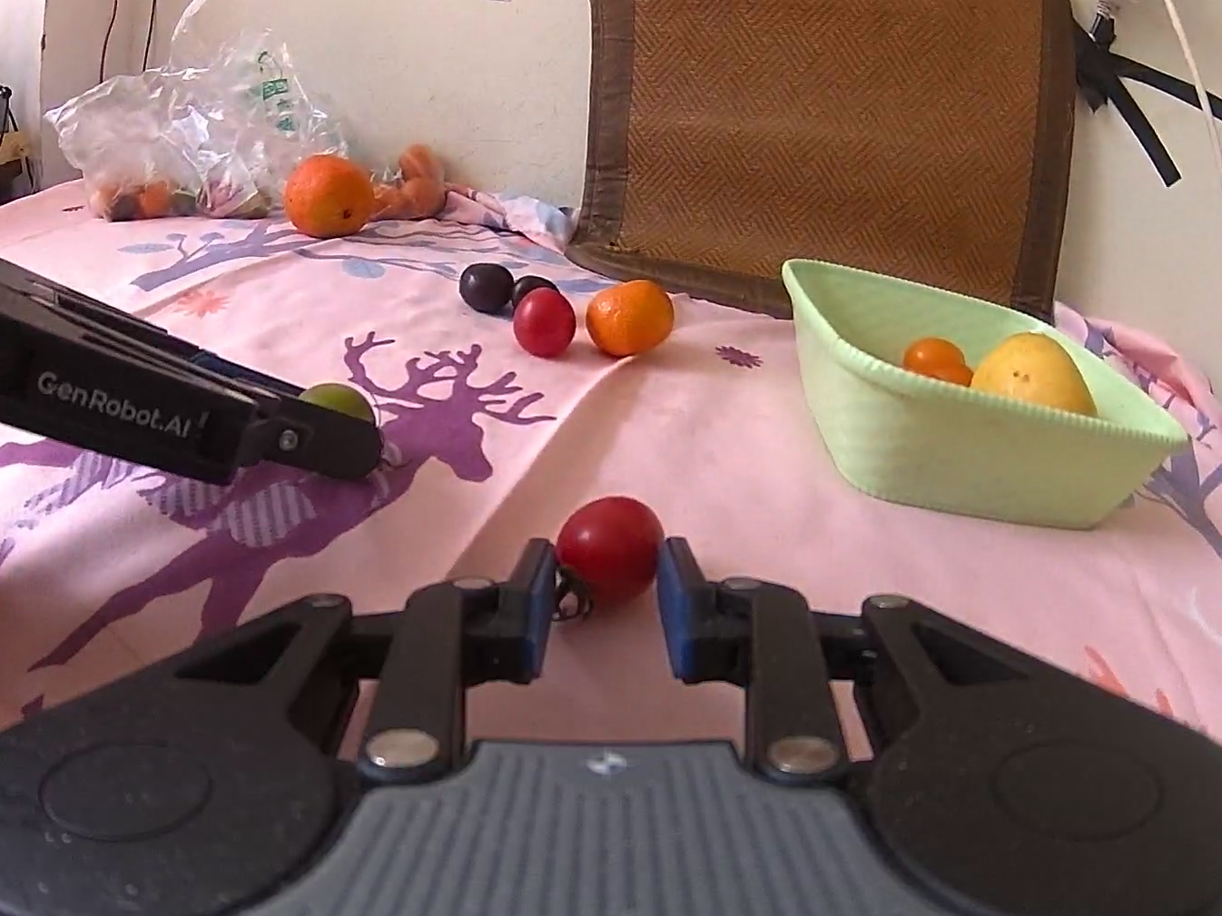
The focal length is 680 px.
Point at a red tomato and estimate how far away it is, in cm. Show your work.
Pixel: (607, 549)
Endpoints: (578, 578), (652, 511)
Size in the image = √((652 - 578)² + (578 - 511)²) = 100 px
True size ≈ 2.2 cm
Depth = focal length · true size / size in the image = 680 · 2.2 / 100 = 15.0 cm
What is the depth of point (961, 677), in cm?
7.2
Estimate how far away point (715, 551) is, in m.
0.198
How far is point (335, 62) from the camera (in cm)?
59.2
